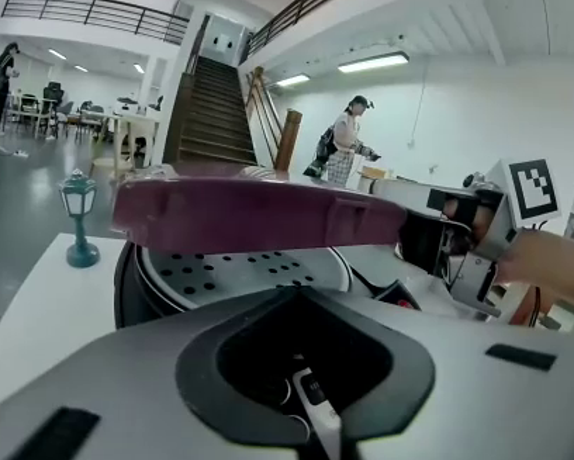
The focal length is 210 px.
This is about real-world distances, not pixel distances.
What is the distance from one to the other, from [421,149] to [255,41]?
4.992m

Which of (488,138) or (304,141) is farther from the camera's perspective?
(304,141)

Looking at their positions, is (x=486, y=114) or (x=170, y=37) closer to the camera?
(x=486, y=114)

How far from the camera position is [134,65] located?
168.71 inches

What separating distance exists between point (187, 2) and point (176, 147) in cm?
650.6

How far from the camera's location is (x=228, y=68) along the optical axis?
458.7 cm

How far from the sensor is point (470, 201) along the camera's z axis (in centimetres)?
15.9

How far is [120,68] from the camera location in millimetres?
4234

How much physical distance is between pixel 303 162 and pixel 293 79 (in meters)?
1.714

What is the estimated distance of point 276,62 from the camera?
3.206 m

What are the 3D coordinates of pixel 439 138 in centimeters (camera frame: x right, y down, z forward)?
(184.0, -101.7, 203.5)

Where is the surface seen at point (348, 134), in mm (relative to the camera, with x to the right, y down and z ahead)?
(665, -1013, 2066)

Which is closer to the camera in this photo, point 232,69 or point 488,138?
point 488,138

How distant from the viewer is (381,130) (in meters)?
2.682

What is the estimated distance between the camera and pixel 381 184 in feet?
0.664

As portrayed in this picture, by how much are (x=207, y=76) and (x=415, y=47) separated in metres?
4.235

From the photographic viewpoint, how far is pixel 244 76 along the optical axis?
428.3 centimetres

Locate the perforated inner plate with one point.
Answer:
(238, 272)
